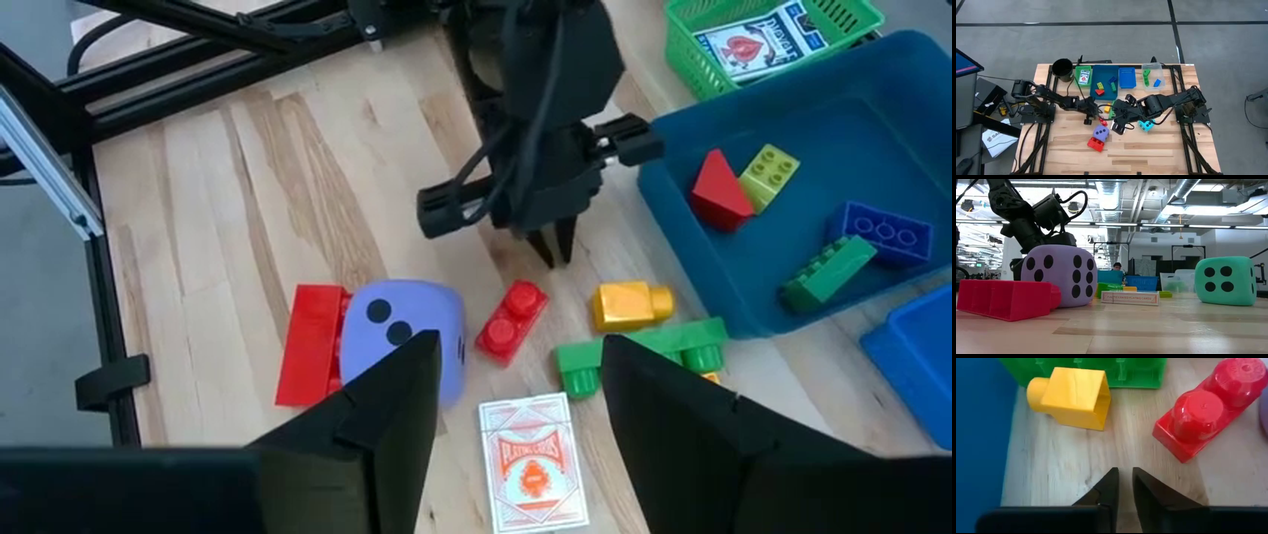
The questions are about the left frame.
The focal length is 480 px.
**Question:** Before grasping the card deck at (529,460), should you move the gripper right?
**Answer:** Yes.

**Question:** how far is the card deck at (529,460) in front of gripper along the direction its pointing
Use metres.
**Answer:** 0.179 metres.

